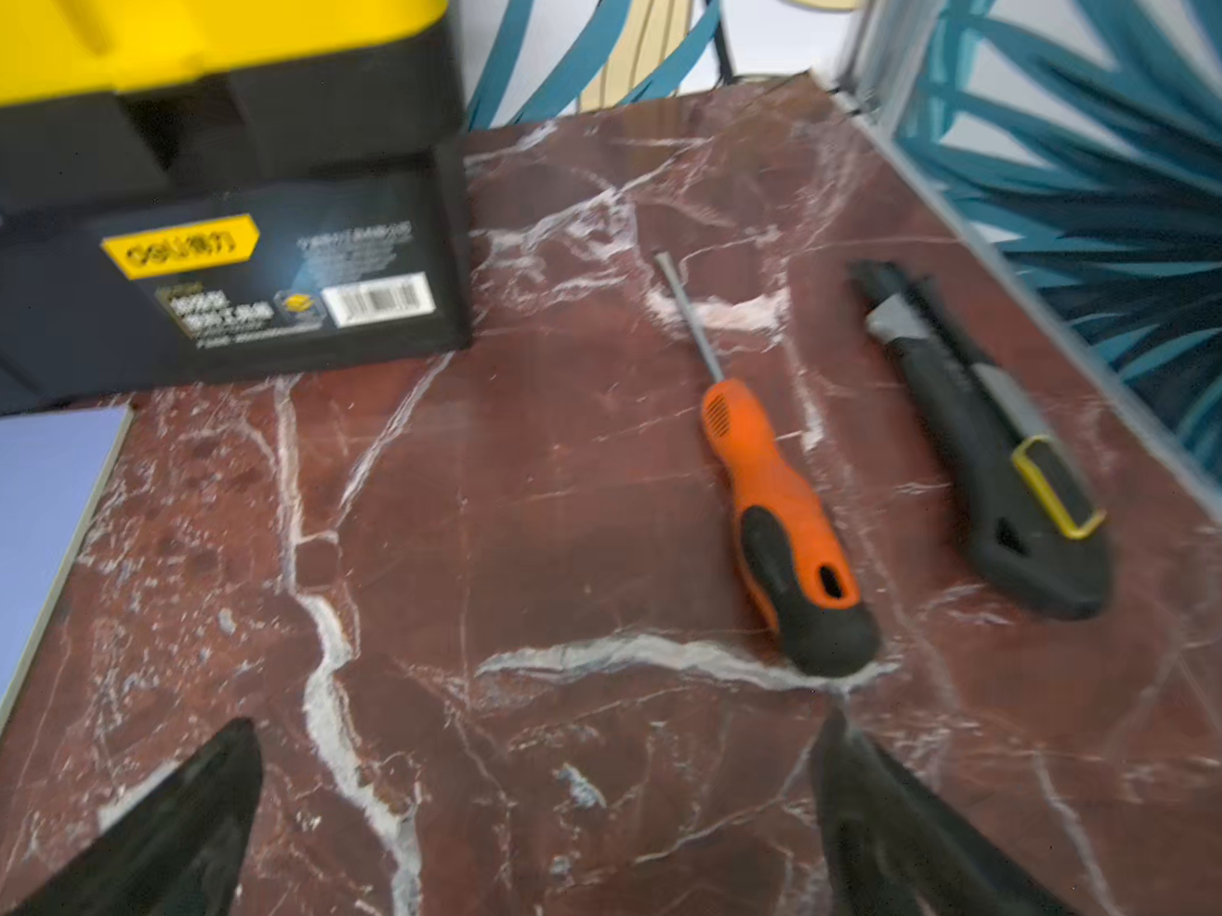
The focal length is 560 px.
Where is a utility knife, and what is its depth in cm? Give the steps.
Position in the image: (989, 446)
Edges: (924, 278), (1072, 619)
Size in pixels = √((1072 − 924)² + (619 − 278)²) = 372 px
Actual size ≈ 13.8 cm
Depth = focal length × actual size / size in pixels = 560 × 13.8 / 372 = 20.8 cm
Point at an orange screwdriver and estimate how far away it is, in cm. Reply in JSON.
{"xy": [774, 506], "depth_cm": 17.5}
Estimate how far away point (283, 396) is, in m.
0.259
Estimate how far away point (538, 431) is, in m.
0.235
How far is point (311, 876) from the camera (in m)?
0.158
